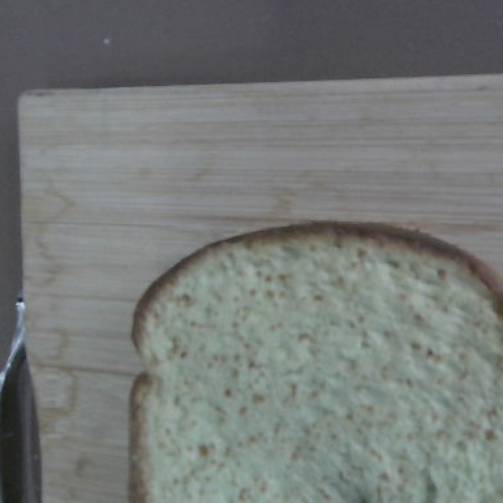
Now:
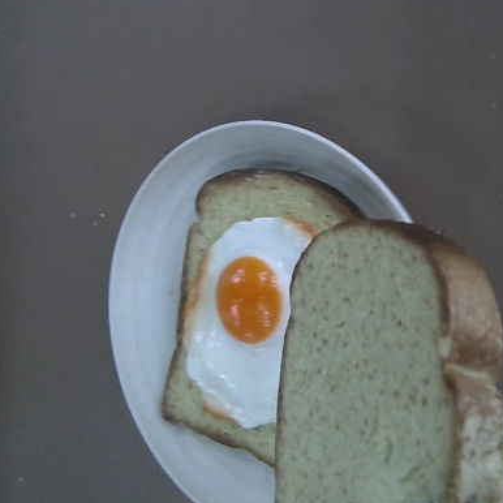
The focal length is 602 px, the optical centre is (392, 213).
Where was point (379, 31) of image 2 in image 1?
out of view
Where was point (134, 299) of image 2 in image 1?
out of view
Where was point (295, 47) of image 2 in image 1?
out of view
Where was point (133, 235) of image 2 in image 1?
out of view
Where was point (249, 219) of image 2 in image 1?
out of view
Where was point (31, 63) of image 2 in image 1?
out of view
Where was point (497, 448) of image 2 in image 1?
moved
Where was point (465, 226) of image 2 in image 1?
out of view
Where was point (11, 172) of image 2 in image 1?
out of view
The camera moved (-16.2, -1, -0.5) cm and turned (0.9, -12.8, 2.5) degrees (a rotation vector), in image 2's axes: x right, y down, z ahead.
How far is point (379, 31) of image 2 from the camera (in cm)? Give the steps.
In image 1: out of view, so can't triangulate
Depth ≈ 27.9 cm
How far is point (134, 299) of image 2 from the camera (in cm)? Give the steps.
In image 1: out of view, so can't triangulate
Depth ≈ 33.7 cm
